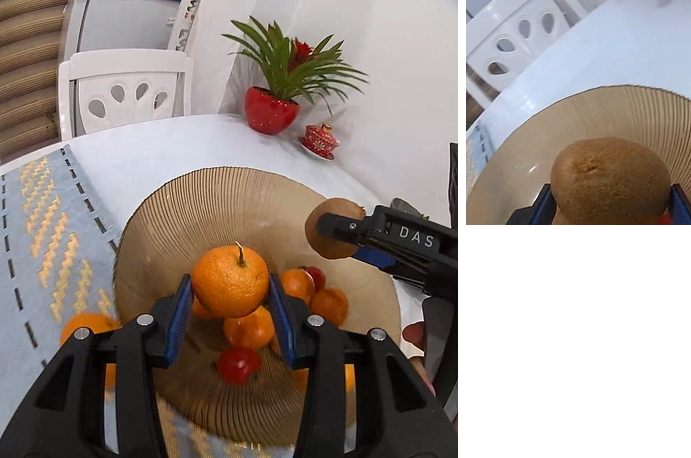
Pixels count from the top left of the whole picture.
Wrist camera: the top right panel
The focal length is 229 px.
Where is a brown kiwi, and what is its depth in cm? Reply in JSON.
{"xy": [610, 186], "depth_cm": 9.0}
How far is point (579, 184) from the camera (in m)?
0.091
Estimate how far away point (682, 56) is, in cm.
28.3
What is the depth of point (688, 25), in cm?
31.4
